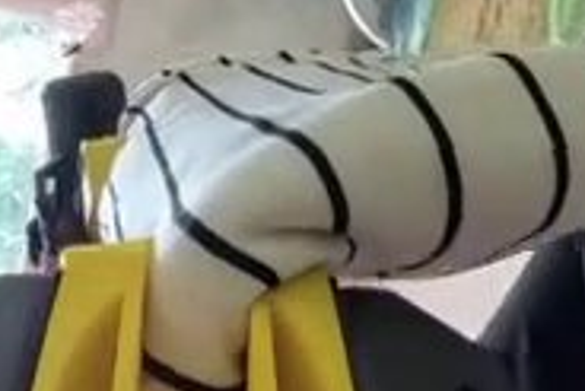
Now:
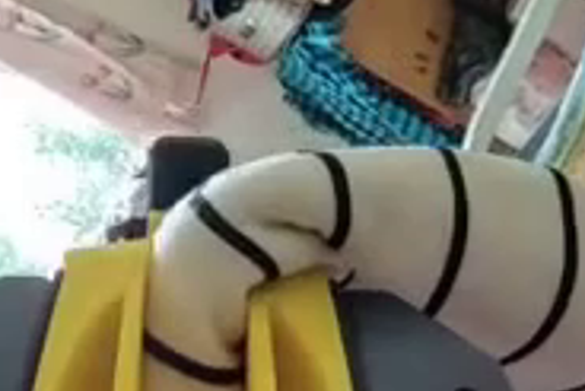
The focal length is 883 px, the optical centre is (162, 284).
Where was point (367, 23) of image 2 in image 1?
out of view
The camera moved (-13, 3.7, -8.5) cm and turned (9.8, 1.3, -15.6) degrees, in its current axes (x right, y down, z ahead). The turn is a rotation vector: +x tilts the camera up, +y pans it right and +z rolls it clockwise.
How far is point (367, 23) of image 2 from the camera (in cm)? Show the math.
In image 1: out of view, so can't triangulate
Depth ~ 213.7 cm
